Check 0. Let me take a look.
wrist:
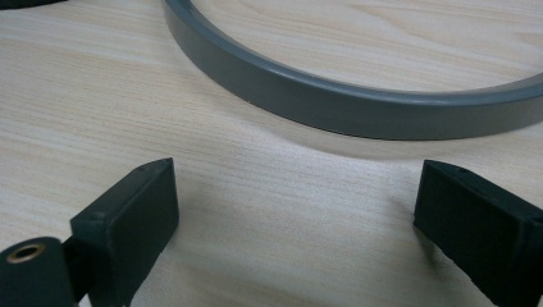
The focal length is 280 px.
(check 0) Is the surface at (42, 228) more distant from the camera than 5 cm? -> yes
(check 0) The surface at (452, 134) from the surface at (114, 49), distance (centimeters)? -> approx. 16.3 cm
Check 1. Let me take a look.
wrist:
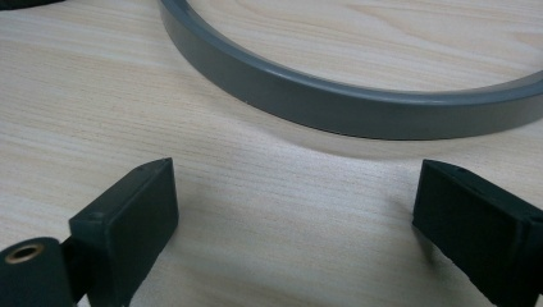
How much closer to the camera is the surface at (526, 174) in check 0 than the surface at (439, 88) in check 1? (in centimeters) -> 2.1 cm
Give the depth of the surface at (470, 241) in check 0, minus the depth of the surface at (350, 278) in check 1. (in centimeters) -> -2.4 cm
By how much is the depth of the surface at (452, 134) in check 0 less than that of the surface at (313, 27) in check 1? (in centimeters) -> 3.8 cm
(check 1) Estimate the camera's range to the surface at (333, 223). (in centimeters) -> approx. 9.9 cm
